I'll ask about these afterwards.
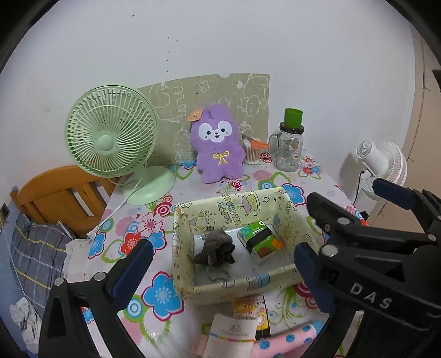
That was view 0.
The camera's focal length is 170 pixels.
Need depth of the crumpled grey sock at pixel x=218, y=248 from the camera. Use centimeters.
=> 26.5 centimeters.
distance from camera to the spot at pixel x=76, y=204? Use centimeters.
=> 58.8 centimeters.
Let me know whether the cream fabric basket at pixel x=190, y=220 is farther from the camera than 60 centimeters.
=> Nope.
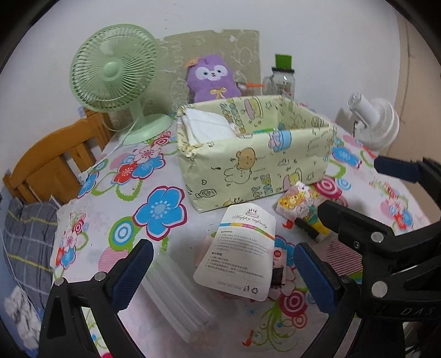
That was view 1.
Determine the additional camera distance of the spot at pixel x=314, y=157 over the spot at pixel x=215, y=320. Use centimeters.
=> 6.5 centimeters.
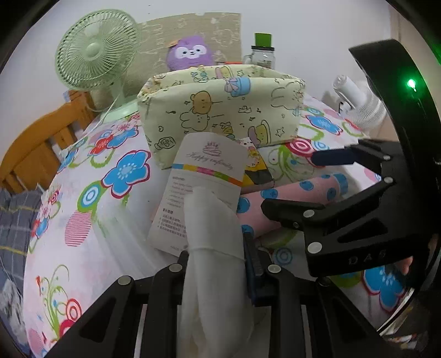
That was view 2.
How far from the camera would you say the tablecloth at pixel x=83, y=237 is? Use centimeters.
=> 14.5 centimeters.
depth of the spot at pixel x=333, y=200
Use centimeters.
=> 14.3 centimeters.
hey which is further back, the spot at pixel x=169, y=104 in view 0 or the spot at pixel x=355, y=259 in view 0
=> The spot at pixel x=169, y=104 in view 0.
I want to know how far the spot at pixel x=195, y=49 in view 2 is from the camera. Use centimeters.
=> 36.1 centimeters.
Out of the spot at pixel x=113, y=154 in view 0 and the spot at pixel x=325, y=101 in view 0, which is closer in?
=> The spot at pixel x=113, y=154 in view 0.
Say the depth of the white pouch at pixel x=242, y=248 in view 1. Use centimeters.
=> 15.8 centimeters.
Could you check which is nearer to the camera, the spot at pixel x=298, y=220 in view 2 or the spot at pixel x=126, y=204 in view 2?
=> The spot at pixel x=298, y=220 in view 2.
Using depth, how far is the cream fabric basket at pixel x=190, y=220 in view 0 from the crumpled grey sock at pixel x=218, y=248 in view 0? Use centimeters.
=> 7.6 centimeters.
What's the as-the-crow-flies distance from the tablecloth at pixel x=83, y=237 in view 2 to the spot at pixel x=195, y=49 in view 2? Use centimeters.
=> 52.7 centimeters.
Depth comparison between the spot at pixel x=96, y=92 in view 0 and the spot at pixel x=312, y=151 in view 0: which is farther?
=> The spot at pixel x=312, y=151 in view 0.
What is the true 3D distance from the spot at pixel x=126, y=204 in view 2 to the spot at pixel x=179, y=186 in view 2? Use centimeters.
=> 8.8 centimeters.
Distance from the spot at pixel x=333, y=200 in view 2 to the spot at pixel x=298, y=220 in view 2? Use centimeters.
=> 7.6 centimeters.
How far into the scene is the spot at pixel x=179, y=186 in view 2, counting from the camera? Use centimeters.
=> 13.6 centimeters.
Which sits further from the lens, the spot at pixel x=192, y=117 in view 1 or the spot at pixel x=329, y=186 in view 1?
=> The spot at pixel x=329, y=186 in view 1.
